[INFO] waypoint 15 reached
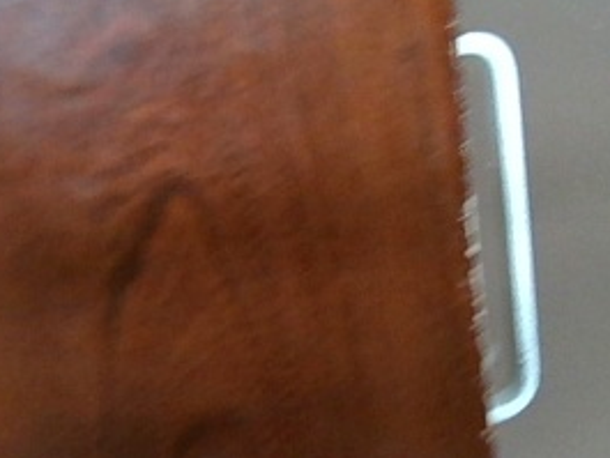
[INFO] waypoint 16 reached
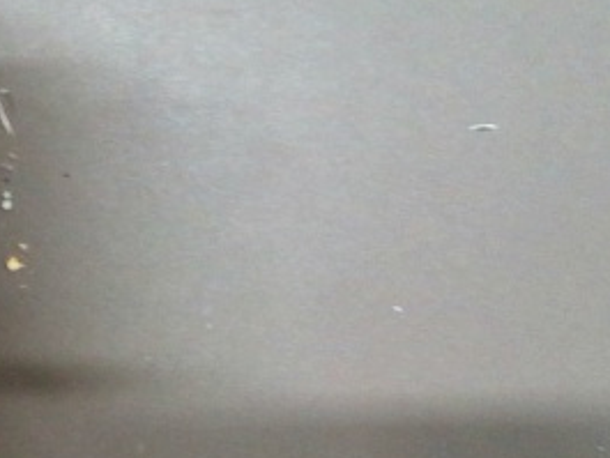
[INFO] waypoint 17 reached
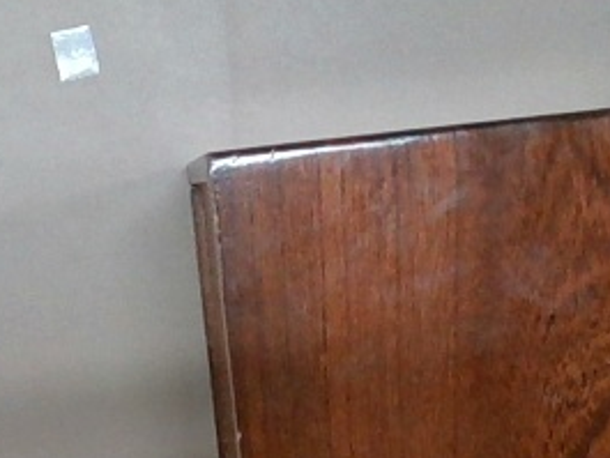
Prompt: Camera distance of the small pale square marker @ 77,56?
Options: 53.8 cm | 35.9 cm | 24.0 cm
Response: 53.8 cm

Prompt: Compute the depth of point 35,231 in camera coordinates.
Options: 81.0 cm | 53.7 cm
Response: 53.7 cm

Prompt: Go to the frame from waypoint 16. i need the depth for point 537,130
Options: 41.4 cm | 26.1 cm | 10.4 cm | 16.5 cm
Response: 26.1 cm

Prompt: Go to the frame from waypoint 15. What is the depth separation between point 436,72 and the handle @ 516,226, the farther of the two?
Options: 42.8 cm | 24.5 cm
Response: 24.5 cm

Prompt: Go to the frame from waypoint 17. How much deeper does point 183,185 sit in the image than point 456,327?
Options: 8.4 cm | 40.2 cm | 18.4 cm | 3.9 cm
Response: 18.4 cm

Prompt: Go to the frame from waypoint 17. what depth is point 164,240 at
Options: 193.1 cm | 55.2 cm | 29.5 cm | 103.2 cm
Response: 55.2 cm

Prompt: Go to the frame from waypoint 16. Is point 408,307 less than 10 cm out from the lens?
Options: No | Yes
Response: No

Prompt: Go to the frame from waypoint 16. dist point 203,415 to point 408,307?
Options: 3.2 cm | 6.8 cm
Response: 6.8 cm

